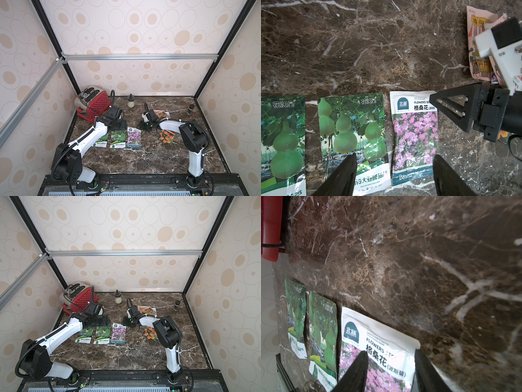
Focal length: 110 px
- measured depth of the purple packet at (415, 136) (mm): 235
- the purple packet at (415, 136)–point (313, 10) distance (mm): 291
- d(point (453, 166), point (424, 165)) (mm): 79
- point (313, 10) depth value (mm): 199
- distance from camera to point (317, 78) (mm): 198
